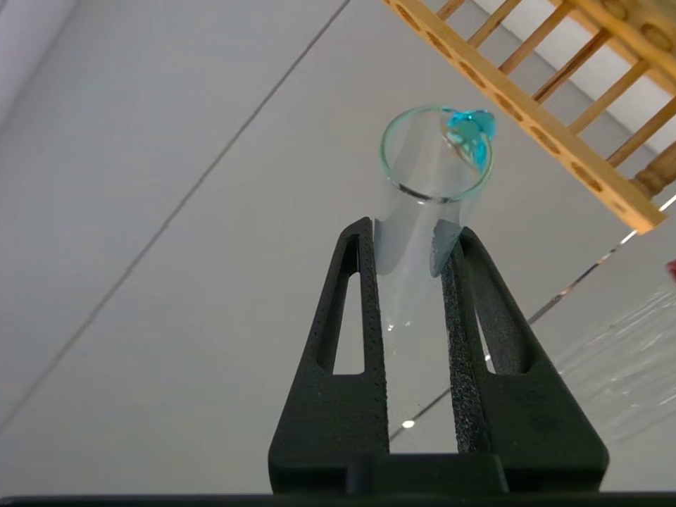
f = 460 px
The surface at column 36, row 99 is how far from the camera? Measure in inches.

Somewhere near 29.9 inches.

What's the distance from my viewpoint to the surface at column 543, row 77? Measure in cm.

Roughly 43.3 centimeters from the viewpoint.

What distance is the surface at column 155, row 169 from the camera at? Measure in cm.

Roughly 64.7 centimeters.

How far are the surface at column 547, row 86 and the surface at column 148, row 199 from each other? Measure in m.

Roughly 0.549 meters in a straight line.

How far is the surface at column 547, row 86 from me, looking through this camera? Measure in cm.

Roughly 26.6 centimeters from the viewpoint.

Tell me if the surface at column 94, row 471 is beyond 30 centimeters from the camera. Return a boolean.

true

